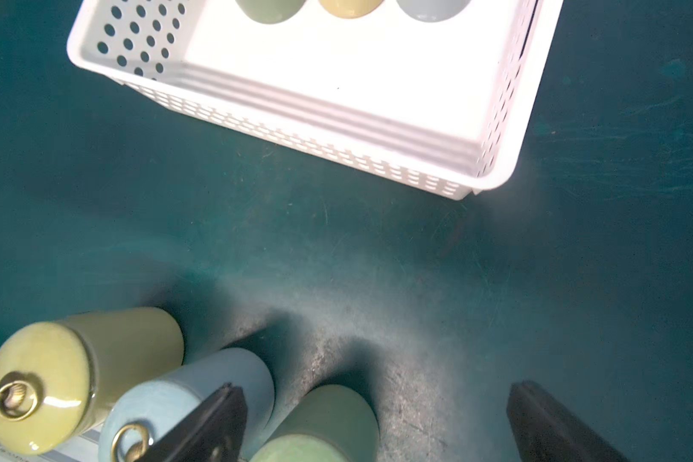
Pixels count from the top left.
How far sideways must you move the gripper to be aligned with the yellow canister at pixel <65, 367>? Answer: left 202 millimeters
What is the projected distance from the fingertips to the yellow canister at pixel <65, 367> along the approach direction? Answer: 71 millimeters
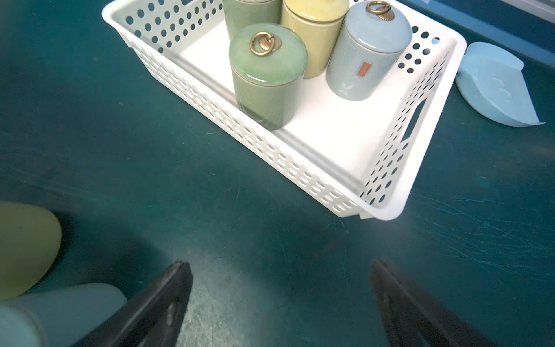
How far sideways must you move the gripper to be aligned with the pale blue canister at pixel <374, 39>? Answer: right 107 millimeters
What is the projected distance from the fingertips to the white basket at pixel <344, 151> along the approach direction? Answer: 189 millimeters
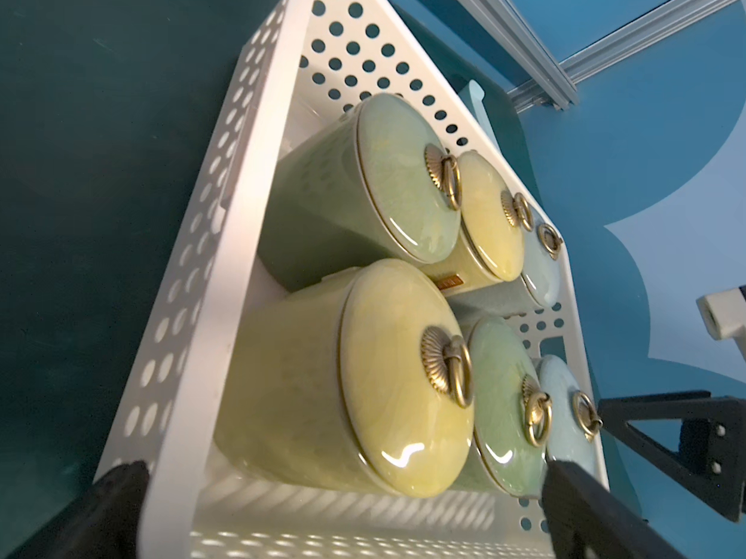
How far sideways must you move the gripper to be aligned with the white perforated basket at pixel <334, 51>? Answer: left 11 millimeters
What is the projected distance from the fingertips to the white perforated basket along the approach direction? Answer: 203 millimeters
